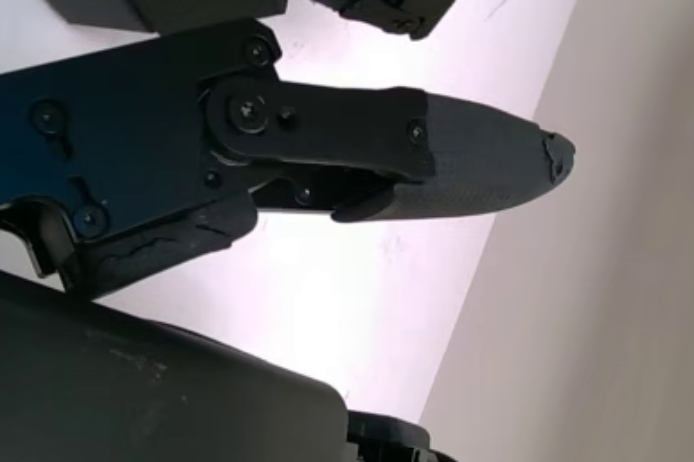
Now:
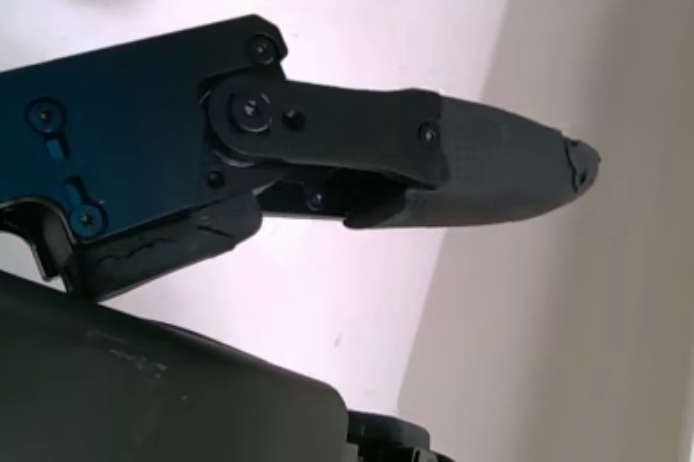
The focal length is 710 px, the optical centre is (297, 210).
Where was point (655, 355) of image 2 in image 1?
[680, 415]
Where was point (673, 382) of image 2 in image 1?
out of view
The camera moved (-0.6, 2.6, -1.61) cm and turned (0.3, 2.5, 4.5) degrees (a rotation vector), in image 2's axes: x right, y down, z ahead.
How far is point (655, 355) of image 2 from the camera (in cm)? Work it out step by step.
Same point in image 1: (680, 415)
Lens distortion: small
Corrected for the turn = (680, 415) rotated by (-0.3, -2.5, -4.5) degrees = (656, 386)
Shift in y = 386 − 355 = 31 px
Pixels from centre = 386 − 210 = 176 px
Depth = (focal length × move down − pixels from centre × move ahead) ÷ shift = (710 × 2.6 − 176 × (-1.61)) ÷ 31 = (1846 − (-283.36)) ÷ 31 = 2129.36 ÷ 31 = 68.7 cm
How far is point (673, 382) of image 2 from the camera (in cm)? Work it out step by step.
Same point in image 1: out of view, so can't triangulate
Depth ≈ 68.1 cm
